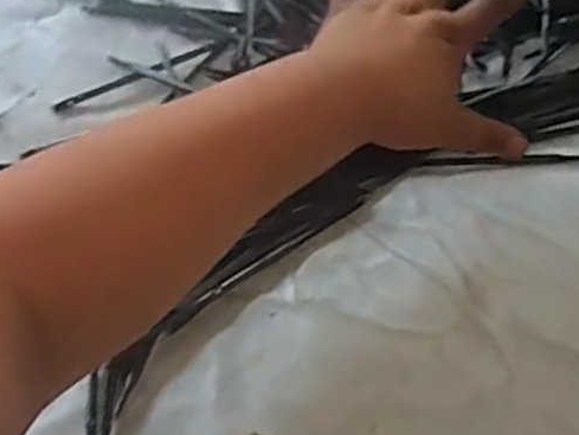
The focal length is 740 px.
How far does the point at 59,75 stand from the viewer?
548mm

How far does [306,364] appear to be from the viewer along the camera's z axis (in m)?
0.43

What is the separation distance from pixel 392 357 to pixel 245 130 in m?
0.17

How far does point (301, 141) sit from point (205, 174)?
60mm

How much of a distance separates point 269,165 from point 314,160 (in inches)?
1.42

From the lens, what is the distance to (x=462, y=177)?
503 millimetres

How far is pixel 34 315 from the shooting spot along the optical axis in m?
0.28

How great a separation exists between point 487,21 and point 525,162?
0.356ft

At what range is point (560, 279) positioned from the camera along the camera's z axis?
45.4 centimetres

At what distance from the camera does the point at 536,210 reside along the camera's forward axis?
479 mm

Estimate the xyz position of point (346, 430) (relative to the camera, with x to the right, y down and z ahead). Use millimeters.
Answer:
(32, 121, 409)

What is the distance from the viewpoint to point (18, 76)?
55.0 cm

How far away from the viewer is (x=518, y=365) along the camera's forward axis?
0.42 meters

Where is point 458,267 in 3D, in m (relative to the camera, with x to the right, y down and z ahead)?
(0.107, 0.033, 0.465)

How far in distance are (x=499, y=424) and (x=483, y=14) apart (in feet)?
0.77

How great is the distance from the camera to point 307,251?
475 mm

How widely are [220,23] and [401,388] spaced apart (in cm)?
31.6

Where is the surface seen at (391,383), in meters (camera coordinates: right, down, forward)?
(0.059, 0.097, 0.424)
